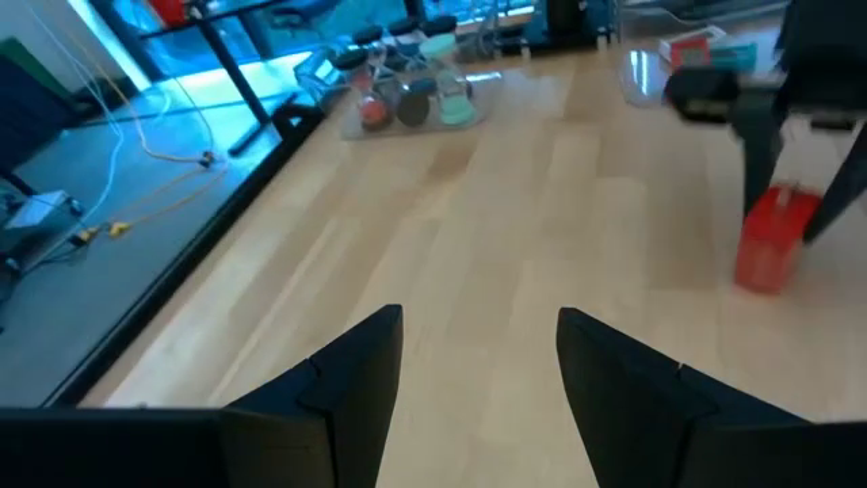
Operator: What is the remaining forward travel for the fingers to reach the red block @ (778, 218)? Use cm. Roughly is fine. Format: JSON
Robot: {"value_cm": 16}
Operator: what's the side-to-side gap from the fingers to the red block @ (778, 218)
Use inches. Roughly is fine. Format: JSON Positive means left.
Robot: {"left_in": -8}
